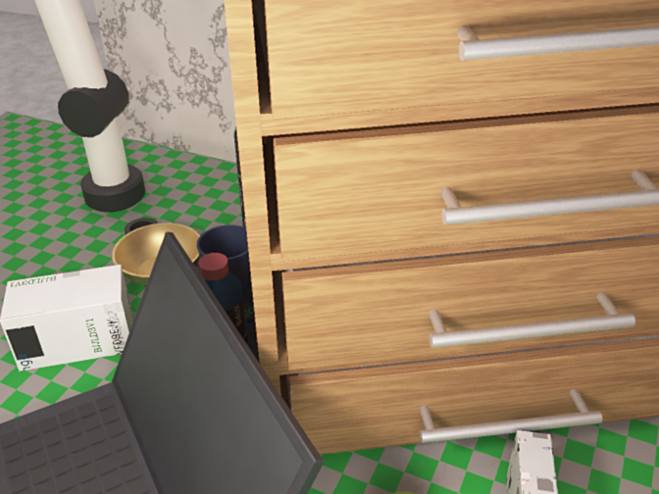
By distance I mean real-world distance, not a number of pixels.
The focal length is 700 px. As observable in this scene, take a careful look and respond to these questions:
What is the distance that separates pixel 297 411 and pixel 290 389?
29 mm

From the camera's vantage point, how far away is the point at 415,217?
1.662 ft

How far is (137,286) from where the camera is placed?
2.880 ft

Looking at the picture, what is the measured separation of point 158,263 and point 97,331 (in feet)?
0.461

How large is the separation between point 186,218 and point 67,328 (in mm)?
298

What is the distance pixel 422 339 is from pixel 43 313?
15.84 inches

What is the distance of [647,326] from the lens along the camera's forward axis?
61.0 cm

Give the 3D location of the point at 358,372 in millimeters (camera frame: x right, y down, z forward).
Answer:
(25, 108, 604)

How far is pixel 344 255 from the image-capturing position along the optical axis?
0.533 m

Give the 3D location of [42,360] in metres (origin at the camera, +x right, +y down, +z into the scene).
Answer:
(-0.316, 0.125, 0.760)

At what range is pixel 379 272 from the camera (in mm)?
533

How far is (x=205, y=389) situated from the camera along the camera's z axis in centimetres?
57.8

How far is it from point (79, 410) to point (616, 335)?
1.693 ft

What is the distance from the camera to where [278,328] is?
2.044 feet

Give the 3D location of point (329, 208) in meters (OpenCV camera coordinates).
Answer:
(0.000, -0.027, 0.491)

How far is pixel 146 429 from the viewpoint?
65.6 cm

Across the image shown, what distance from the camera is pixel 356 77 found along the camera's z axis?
17.19 inches
